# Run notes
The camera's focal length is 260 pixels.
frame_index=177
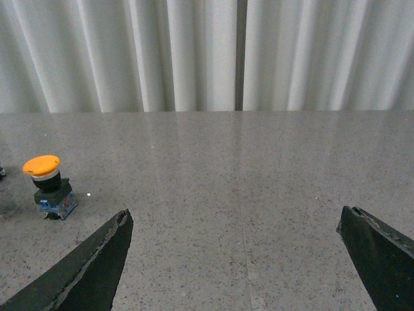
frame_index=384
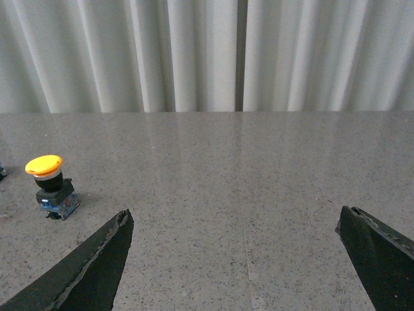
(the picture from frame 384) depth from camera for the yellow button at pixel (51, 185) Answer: 0.307m.
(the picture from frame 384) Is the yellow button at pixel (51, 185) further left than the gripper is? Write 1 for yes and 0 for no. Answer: 1
